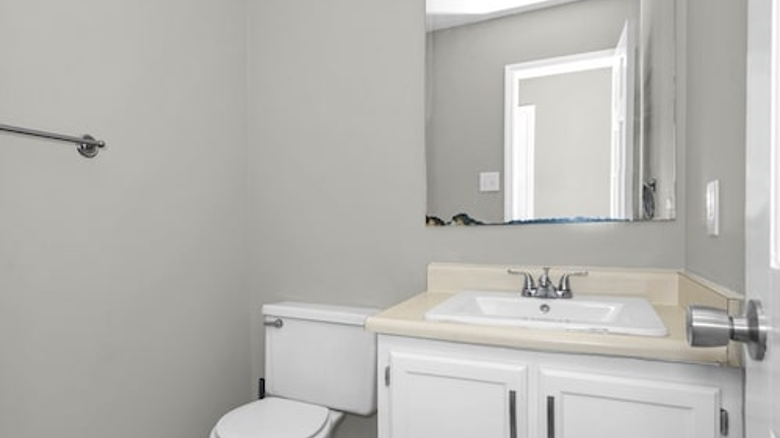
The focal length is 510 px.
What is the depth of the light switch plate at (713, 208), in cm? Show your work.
Opposite edges: (712, 179), (712, 236)
Physical size ≈ 13.4 cm
Size in pixels = 236 - 179 = 57 px
Depth = focal length × physical size / size in pixels = 510 × 13.4 / 57 = 119.9 cm
